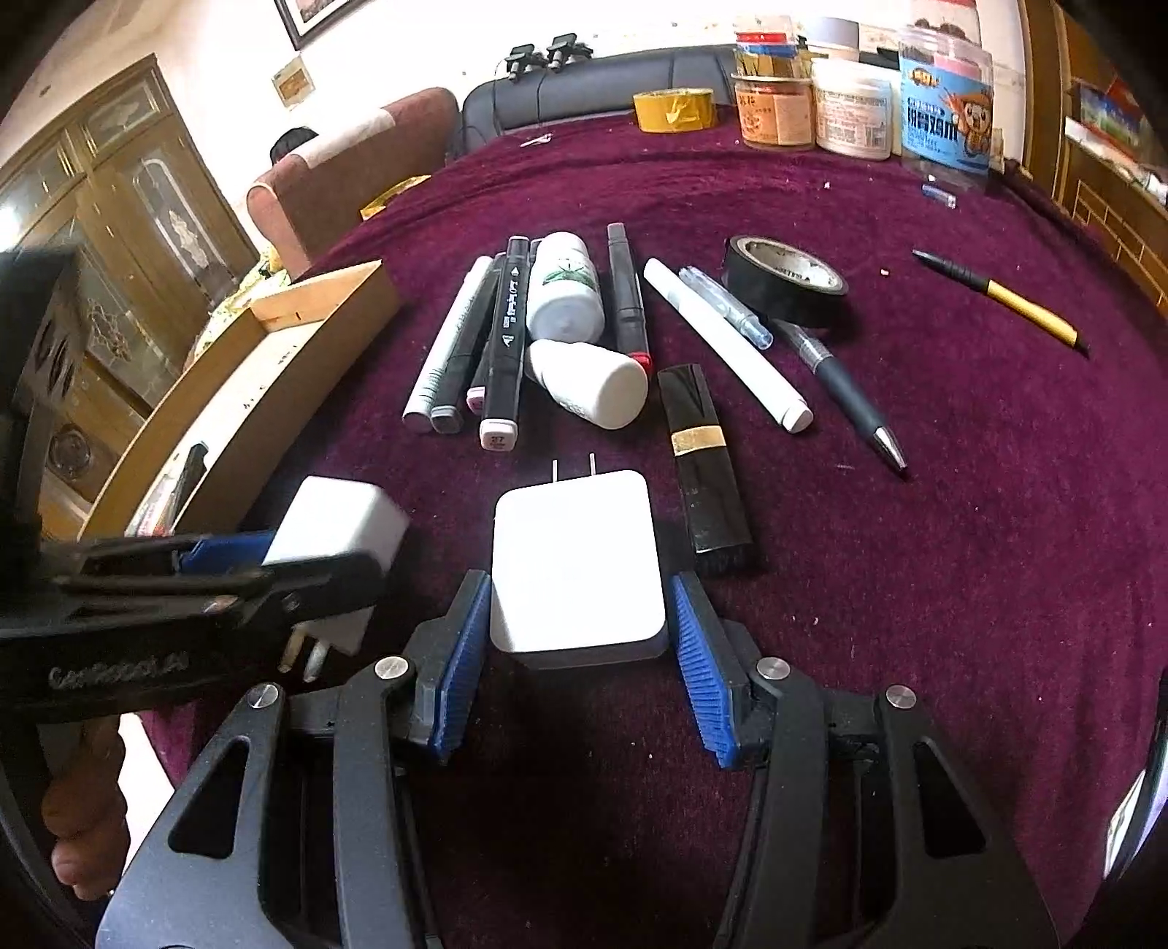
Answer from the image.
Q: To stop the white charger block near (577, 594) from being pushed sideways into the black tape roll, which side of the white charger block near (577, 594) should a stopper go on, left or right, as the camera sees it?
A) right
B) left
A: A)
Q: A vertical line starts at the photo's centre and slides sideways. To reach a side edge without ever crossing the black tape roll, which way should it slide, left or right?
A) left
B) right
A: A)
